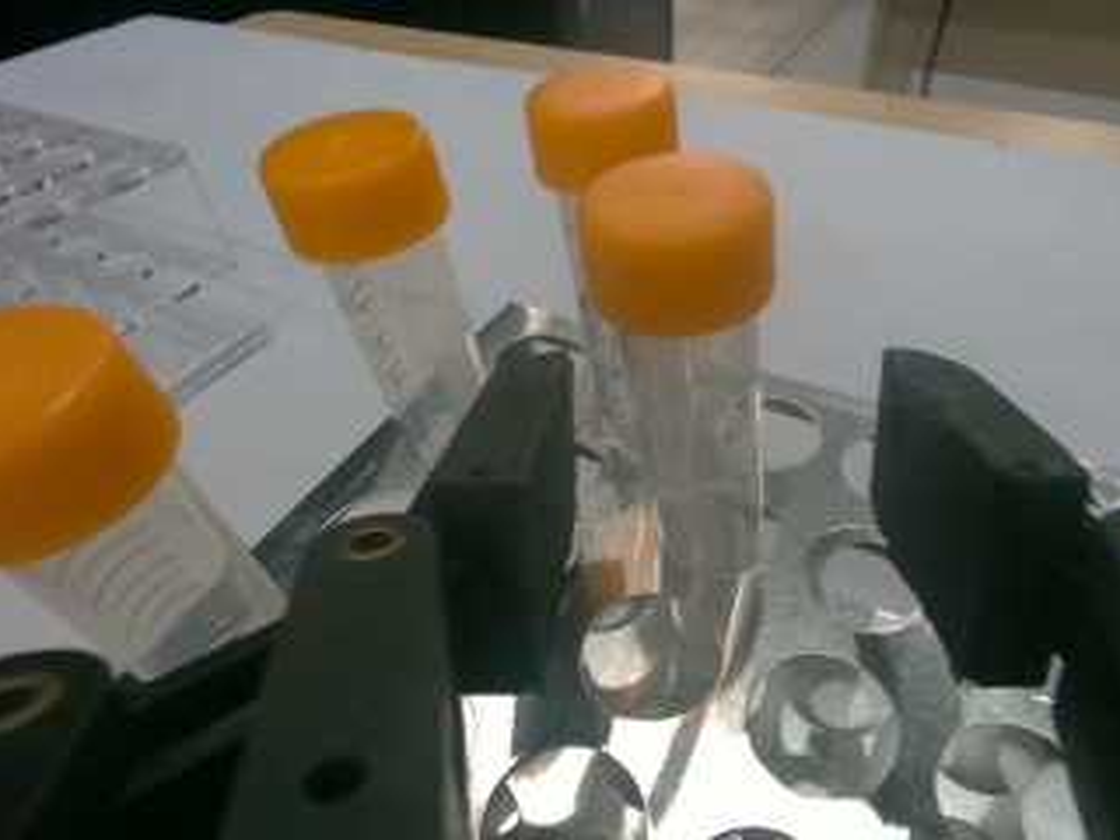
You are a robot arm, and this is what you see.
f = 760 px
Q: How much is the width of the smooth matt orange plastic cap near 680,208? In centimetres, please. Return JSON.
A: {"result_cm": 1.9}
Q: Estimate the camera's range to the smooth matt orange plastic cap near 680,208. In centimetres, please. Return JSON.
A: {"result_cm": 7.7}
